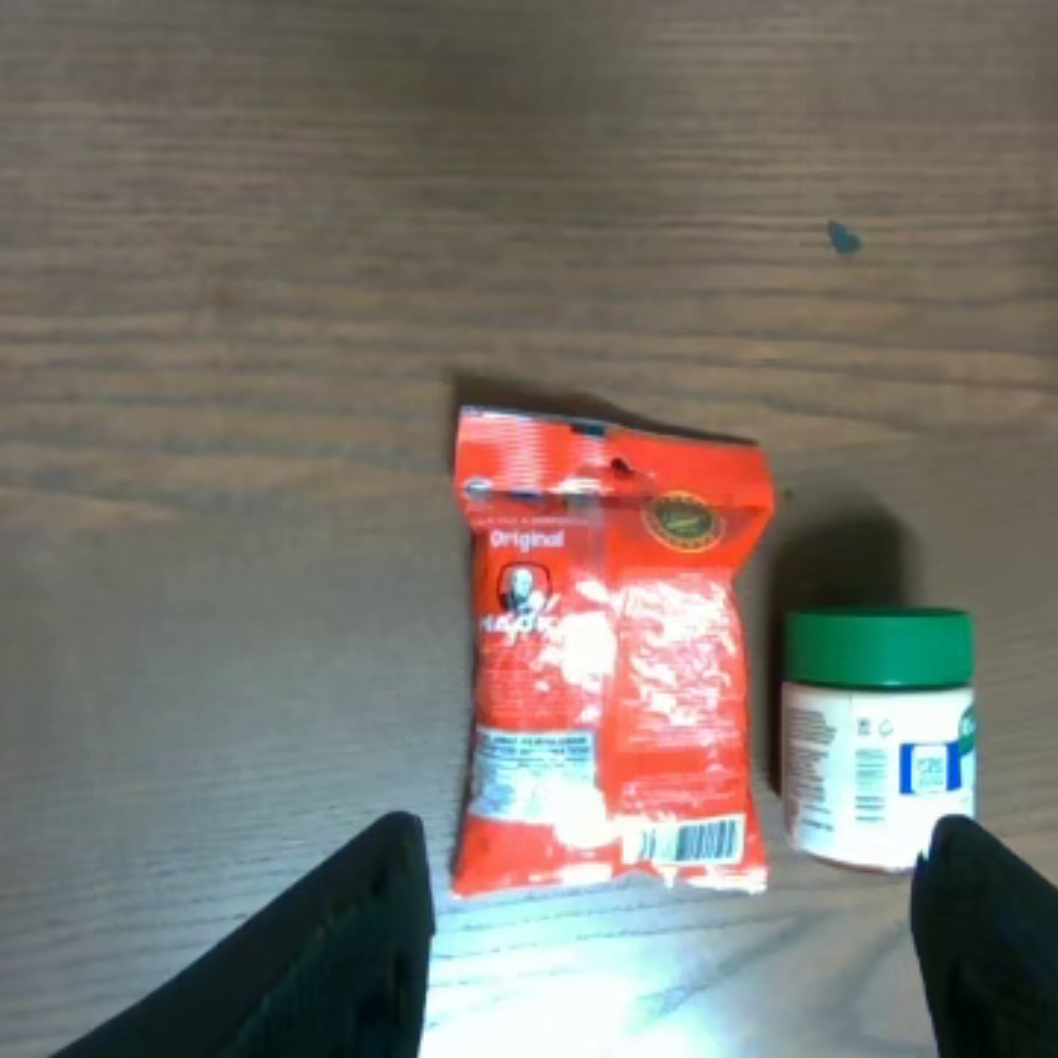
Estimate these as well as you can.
Given a 0.4 inches finger opening, is the green ribbed lid narrow enough? Yes or no?

no

Moving the green ribbed lid horizontally to reach the thin red crinkly packet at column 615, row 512: right or left?

left

Down or up in the picture: which way must the barcode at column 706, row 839 go to end up at the green ribbed lid?

up

The spot occupied by the thin red crinkly packet at column 615, row 512 is where the barcode at column 706, row 839 needs to end up; what move in the camera's left/right, up/down and forward/back directions gets it there? In inches, please. Positive means right and up and forward.

[-1.2, +4.4, -0.1]

